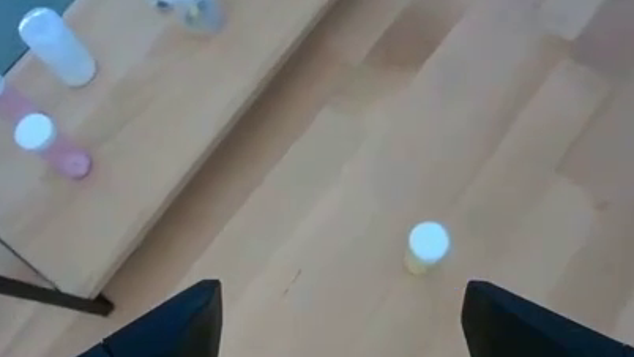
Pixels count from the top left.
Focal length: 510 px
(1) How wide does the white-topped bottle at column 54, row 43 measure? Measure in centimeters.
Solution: 3.2
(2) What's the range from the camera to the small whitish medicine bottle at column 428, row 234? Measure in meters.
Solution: 0.343
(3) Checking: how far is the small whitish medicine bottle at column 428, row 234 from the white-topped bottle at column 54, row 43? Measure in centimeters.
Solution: 31.2
